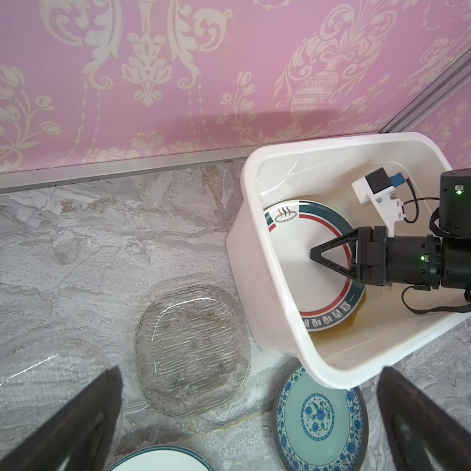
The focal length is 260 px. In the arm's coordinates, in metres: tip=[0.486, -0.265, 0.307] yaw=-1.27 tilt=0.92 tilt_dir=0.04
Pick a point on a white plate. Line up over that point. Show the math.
White plate: at (300, 285)
Where the gripper would land: (173, 364)
Offset right in the picture ≈ 0.177 m
Offset up in the picture ≈ 0.101 m
Picture right, in the arm's axes = (cos(yaw), sin(yaw)) = (cos(-1.27), sin(-1.27)) = (0.296, -0.955)
Picture up, in the arm's axes = (-sin(yaw), cos(yaw)) = (0.955, 0.296)
Move = offset right * picture right + offset up * picture up = 0.177 * (0.296, -0.955) + 0.101 * (0.955, 0.296) = (0.149, -0.139) m
Target = tip + move = (0.486, -0.265) + (0.149, -0.139) = (0.635, -0.404) m
Length of the move = sqrt(0.149^2 + (-0.139)^2) = 0.204 m
Lined up already (within 0.02 m)? 0.204 >= 0.02, so no
